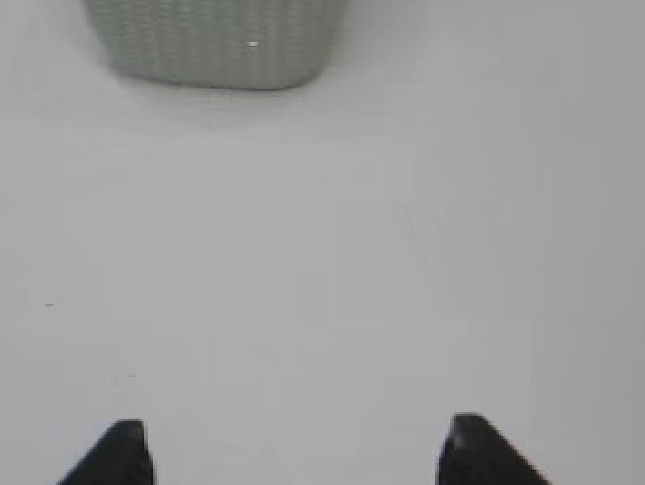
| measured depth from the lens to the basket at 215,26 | 44.2 centimeters. |
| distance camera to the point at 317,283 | 40.9 centimeters. |
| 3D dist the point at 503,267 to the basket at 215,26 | 18.2 centimeters. |
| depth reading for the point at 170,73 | 47.7 centimeters. |
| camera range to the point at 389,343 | 39.1 centimeters. |
